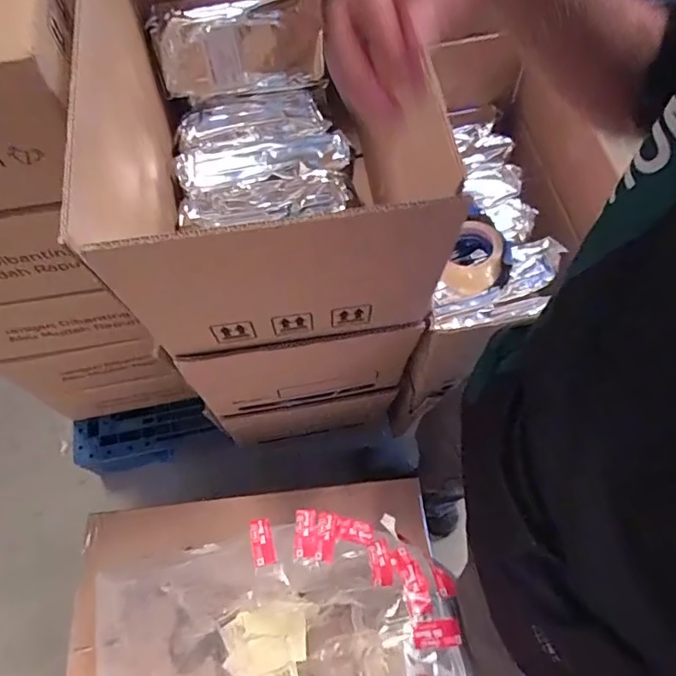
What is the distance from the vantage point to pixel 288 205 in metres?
0.684

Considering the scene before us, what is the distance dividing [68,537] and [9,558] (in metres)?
0.145

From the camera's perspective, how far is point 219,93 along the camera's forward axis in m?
0.751

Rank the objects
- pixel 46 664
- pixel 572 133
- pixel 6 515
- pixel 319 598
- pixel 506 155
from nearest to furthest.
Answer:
1. pixel 319 598
2. pixel 572 133
3. pixel 506 155
4. pixel 46 664
5. pixel 6 515

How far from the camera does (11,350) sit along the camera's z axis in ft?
2.741

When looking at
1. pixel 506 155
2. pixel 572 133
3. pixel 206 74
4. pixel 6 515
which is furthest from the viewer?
pixel 6 515

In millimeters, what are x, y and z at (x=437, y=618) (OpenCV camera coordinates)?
(109, 308, 587)

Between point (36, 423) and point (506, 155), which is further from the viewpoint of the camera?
point (36, 423)

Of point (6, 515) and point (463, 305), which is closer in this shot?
point (463, 305)

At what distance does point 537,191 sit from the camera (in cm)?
85.7

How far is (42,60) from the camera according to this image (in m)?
0.489

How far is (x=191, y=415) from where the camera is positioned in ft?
4.037

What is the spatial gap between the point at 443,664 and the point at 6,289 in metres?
0.711

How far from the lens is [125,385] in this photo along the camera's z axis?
3.503 feet

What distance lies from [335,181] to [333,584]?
1.700ft

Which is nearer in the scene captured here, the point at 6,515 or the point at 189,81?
the point at 189,81

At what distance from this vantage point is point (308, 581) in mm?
634

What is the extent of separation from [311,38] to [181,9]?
0.624ft

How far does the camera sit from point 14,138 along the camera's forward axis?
456mm

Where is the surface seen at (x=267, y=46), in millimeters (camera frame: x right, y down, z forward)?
(-104, -432, 720)

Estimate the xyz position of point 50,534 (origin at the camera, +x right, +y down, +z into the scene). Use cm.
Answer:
(-71.4, 48.5, 128.2)

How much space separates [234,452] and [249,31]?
0.935m

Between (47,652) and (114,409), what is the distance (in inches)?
22.08
